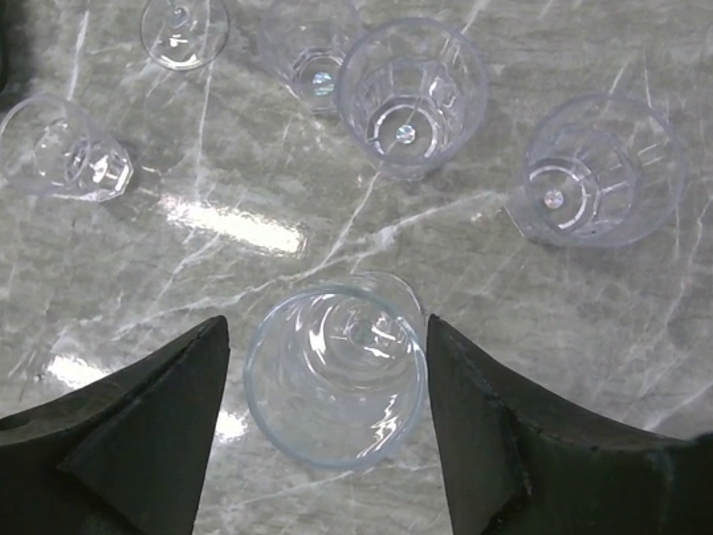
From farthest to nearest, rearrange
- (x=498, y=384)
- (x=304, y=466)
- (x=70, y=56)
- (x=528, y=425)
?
(x=70, y=56), (x=304, y=466), (x=498, y=384), (x=528, y=425)

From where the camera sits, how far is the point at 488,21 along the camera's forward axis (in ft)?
1.240

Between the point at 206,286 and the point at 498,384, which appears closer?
the point at 498,384

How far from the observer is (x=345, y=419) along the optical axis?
14.58 inches

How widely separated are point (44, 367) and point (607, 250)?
420mm

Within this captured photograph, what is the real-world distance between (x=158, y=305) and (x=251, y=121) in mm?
153

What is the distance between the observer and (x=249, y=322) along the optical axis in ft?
1.240

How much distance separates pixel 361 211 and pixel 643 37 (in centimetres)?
23.5

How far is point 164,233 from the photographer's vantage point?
384mm

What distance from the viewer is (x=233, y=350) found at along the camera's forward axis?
37.8cm

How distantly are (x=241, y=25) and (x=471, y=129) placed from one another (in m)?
0.188

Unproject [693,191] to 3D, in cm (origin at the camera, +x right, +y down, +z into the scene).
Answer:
(23.4, -5.3, 36.5)

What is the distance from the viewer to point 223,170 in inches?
15.12

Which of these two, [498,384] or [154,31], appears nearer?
[498,384]

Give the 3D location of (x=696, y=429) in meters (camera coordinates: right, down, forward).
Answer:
(0.231, 0.110, 0.357)

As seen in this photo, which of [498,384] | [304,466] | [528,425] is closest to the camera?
[528,425]

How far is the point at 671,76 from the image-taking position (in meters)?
0.369

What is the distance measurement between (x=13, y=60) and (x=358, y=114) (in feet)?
0.905

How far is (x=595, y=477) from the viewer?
4.8cm

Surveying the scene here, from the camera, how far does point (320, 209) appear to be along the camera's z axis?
0.378m

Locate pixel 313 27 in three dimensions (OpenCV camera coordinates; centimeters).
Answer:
(-3.2, -17.9, 38.5)

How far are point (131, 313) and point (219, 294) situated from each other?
0.068 m

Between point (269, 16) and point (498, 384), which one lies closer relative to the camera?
point (498, 384)
